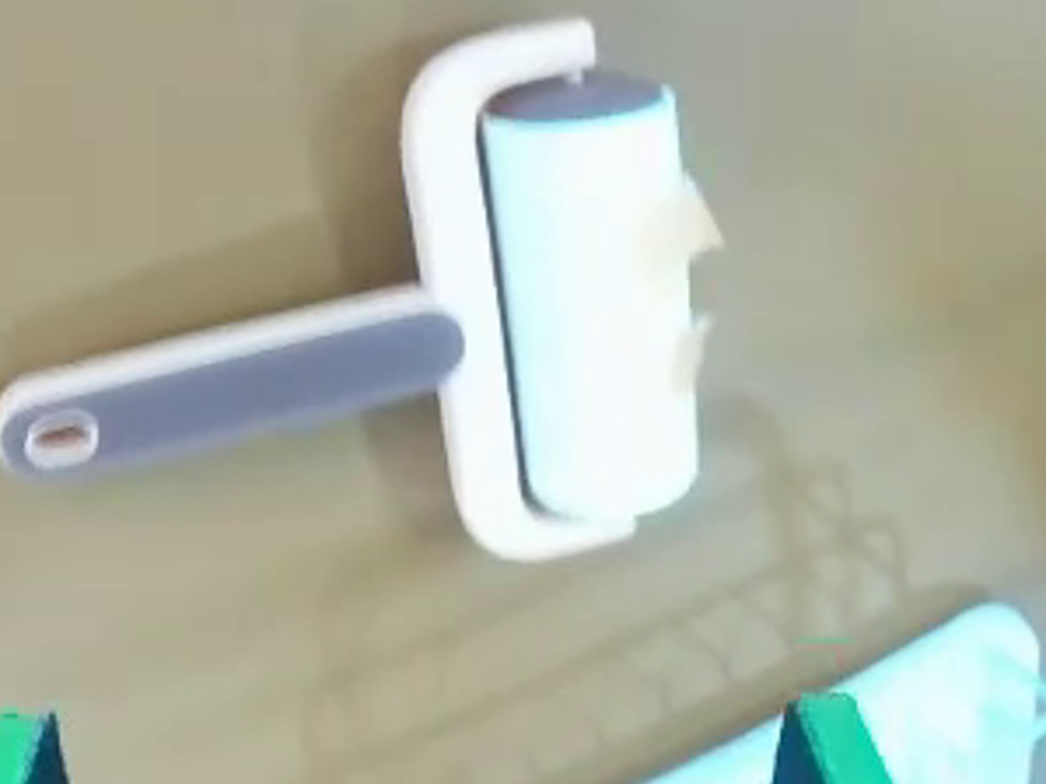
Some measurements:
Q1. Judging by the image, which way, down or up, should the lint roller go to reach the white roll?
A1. Up.

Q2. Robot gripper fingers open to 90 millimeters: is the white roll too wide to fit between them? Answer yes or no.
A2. No.

